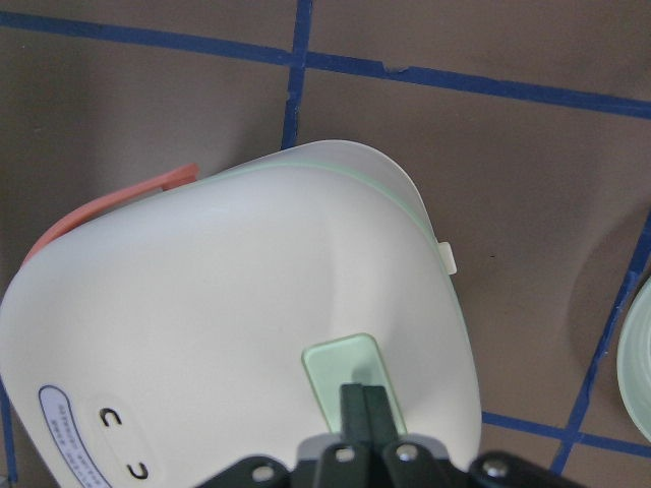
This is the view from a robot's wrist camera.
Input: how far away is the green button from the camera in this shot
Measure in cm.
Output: 15.6
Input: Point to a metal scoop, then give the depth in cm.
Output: Can't see any metal scoop
